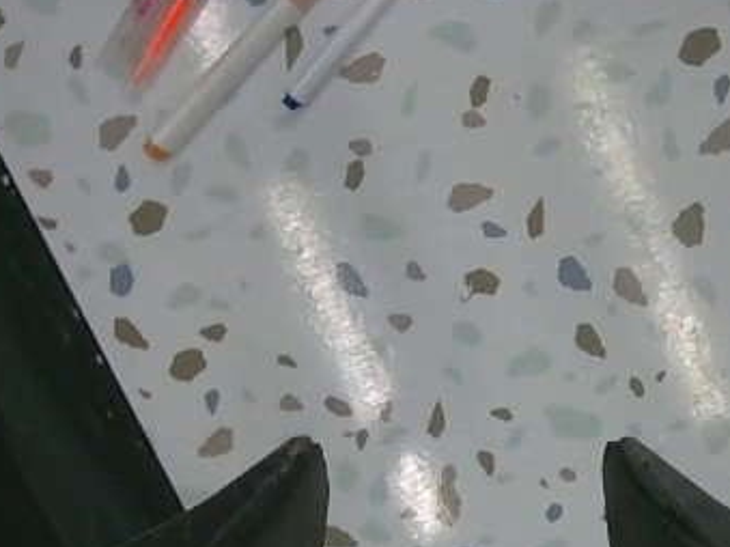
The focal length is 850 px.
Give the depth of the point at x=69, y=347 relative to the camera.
Maybe 419 millimeters.
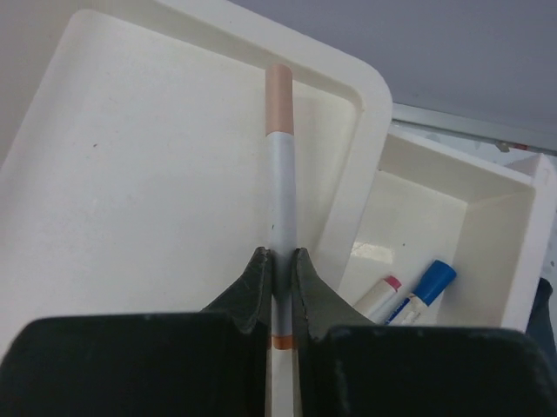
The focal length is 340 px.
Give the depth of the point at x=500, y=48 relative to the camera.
Maybe 301 millimeters.
